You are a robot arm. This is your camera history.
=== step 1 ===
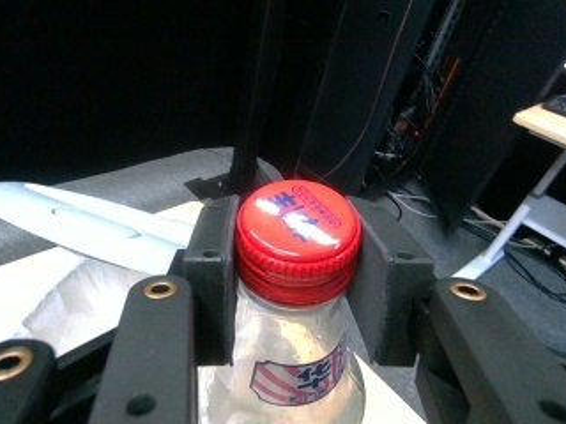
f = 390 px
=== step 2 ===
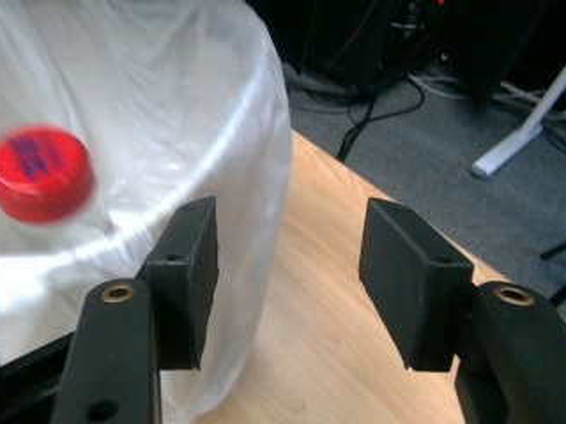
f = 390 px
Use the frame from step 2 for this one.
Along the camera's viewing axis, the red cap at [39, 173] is 0.10 metres out.
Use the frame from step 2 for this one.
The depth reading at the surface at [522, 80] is 1.82 metres.
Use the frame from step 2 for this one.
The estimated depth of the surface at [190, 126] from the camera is 0.27 metres.
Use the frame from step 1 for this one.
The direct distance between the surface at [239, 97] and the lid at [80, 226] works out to 1.66 metres.
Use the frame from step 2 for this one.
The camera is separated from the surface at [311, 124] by 1.60 metres.
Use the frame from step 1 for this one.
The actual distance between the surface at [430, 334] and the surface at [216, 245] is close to 0.04 metres.
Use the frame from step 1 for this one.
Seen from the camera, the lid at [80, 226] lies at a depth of 0.16 metres.
